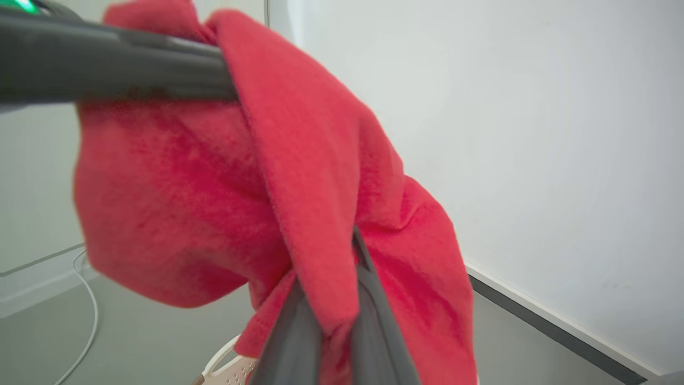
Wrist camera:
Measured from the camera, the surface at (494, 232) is 551 millimeters away.
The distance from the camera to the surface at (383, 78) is 687 millimeters.
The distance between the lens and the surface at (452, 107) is 576 millimeters.
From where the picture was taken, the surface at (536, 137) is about 473 millimeters away.
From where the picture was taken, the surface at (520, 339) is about 492 millimeters away.
